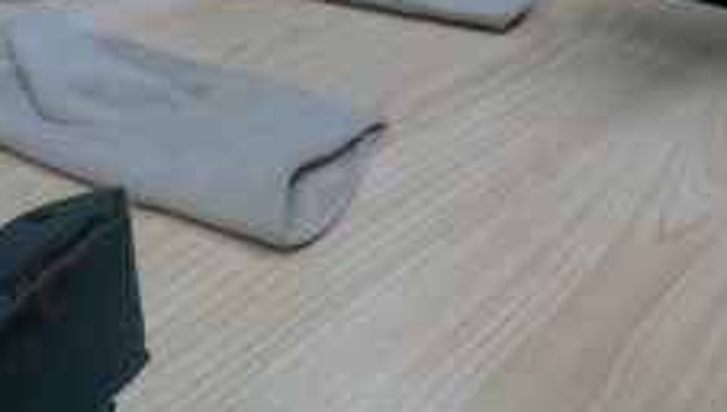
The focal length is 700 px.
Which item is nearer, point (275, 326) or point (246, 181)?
point (275, 326)

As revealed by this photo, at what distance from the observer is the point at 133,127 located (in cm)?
27.6

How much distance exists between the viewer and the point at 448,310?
0.628 ft

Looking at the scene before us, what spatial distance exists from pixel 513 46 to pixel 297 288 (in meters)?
0.20

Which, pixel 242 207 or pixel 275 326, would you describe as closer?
pixel 275 326

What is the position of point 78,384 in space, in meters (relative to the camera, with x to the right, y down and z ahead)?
(-0.031, 0.019, 0.079)

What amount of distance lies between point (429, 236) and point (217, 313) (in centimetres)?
6.8

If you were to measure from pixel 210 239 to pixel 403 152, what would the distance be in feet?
0.26

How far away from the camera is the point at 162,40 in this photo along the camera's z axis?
0.36 m

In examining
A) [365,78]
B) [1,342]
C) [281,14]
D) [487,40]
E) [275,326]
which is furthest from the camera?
[281,14]

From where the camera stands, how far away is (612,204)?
0.23 meters

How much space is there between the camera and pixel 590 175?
0.25 meters

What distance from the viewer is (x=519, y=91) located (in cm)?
30.3

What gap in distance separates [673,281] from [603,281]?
0.02m

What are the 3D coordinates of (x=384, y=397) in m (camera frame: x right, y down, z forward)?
(0.005, 0.045, 0.167)

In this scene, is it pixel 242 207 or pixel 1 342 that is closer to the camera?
pixel 1 342

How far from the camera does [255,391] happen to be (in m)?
0.17

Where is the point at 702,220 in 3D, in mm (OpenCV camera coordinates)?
(112, 5, 223)

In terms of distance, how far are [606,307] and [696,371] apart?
0.03 m

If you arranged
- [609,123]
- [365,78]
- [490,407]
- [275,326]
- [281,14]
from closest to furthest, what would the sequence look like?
[490,407] < [275,326] < [609,123] < [365,78] < [281,14]

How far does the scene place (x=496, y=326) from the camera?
0.608 feet

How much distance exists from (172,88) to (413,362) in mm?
164

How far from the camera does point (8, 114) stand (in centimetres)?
29.0
